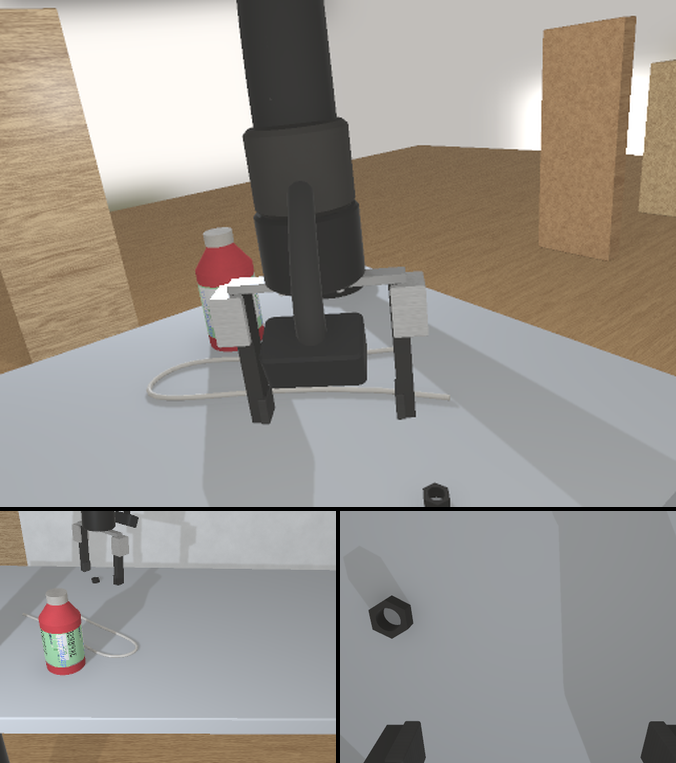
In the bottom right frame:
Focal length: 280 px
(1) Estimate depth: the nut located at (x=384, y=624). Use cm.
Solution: 13.3 centimeters
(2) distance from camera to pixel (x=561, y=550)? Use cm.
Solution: 12.3 centimeters
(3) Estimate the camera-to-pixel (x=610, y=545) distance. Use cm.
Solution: 12.2 centimeters
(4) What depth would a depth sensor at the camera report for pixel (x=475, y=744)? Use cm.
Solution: 16.6 centimeters
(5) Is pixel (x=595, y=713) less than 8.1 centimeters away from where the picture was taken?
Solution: no
